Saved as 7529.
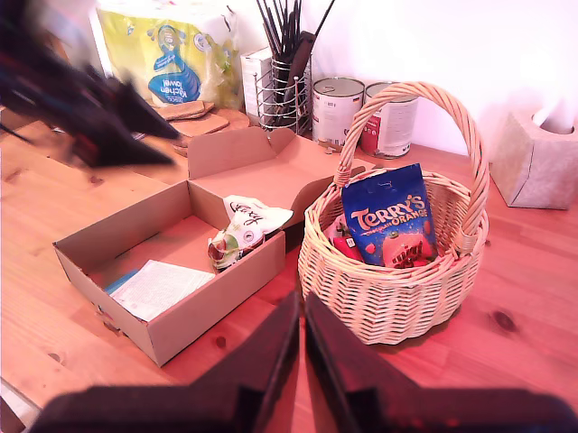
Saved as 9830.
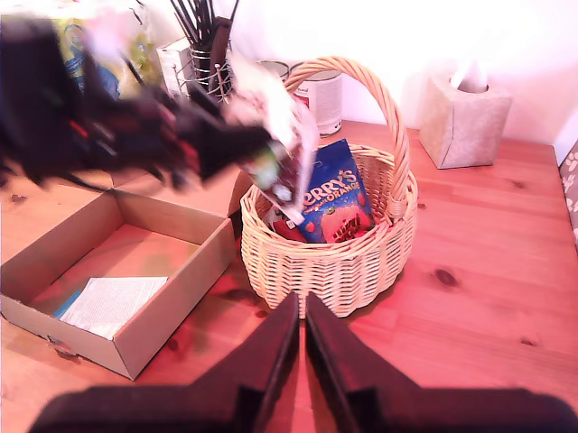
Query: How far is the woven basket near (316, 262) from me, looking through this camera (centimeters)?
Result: 39.7
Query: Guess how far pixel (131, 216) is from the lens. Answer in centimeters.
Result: 61.2
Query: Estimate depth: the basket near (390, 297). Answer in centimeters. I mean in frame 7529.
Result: 40.0
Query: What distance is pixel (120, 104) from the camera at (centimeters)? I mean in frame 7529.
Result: 42.1
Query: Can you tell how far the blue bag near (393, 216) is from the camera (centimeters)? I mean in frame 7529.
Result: 44.5
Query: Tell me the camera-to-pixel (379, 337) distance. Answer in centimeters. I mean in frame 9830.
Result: 45.1
